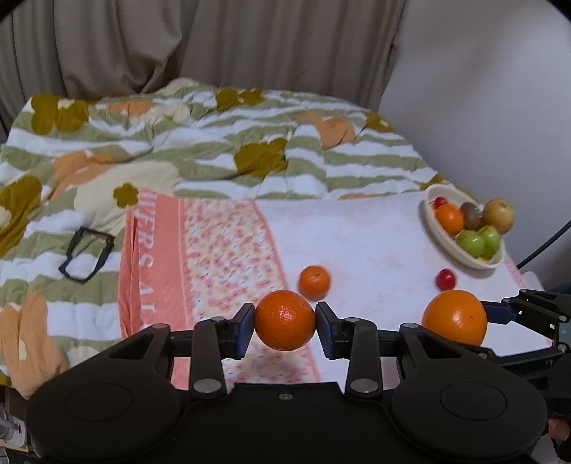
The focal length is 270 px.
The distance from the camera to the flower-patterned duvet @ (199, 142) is 72.3 centimetres.
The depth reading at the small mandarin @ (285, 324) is 13.5 centimetres.
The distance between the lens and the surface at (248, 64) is 110.4 centimetres.
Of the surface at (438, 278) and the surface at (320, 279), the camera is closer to the surface at (320, 279).
